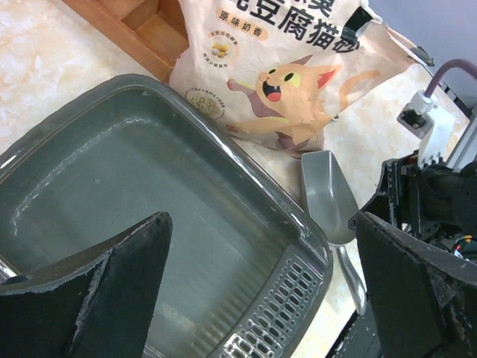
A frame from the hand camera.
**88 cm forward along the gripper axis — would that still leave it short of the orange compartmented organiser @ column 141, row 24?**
No

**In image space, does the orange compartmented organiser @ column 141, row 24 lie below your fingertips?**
No

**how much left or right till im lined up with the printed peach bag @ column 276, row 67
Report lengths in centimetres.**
1.4 cm to the right

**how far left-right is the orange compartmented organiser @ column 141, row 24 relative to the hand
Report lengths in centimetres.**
17.2 cm to the left

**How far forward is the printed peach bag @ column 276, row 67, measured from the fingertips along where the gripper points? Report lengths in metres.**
0.235 m

